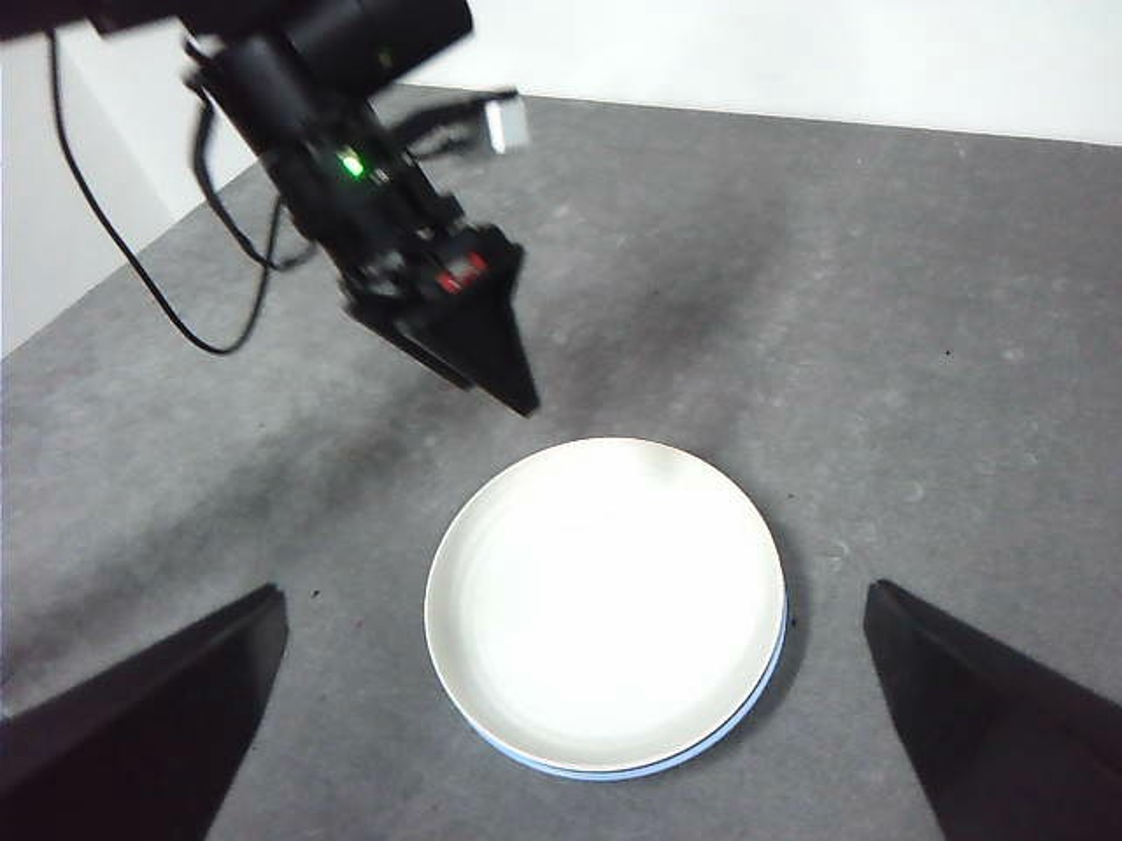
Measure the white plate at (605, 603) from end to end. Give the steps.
Real size ≈ 20.3 cm
Edges: (428, 645), (781, 570)
Size in the image = √((781 − 428)² + (645 − 570)²) = 361 px
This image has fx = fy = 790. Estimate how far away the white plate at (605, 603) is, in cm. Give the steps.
Distance = focal length × real size ÷ size in the image = 790 × 20.3 ÷ 361 = 44.4 cm
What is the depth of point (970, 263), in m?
0.612
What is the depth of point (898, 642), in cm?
11.0
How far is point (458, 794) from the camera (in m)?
0.417
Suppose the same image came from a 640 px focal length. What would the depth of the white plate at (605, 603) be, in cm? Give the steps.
Distance = focal length × real size ÷ size in the image = 640 × 20.3 ÷ 361 = 36.0 cm
